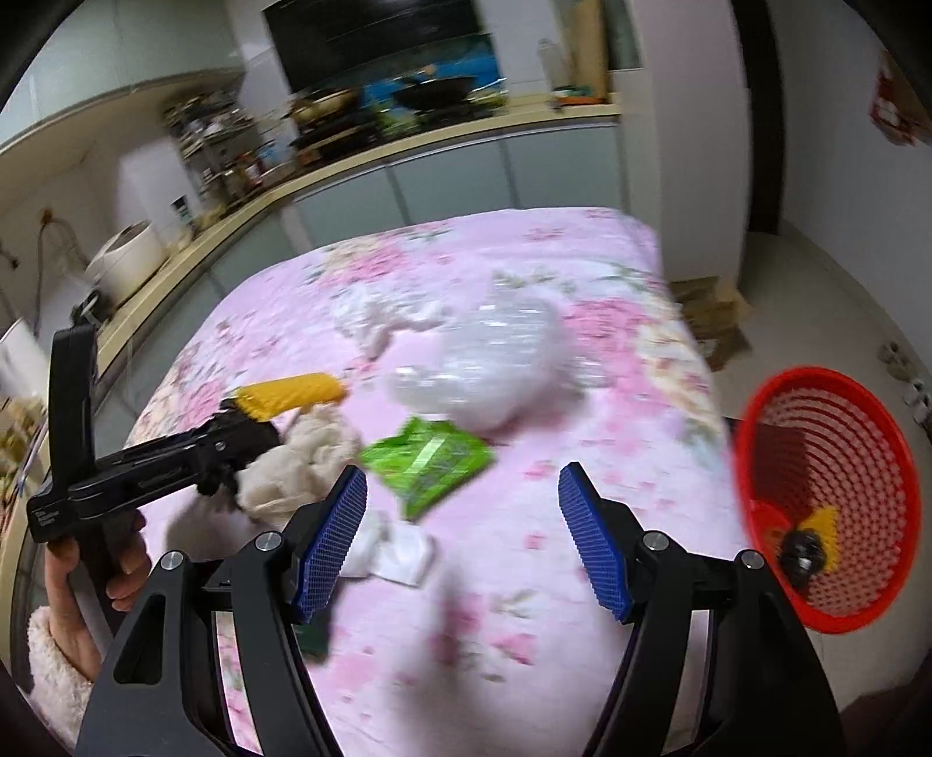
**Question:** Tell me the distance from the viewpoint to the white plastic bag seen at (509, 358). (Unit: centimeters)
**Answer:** 17.4 cm

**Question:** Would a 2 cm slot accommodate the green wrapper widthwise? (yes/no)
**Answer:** no

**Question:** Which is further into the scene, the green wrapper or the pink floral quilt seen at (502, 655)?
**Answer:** the green wrapper

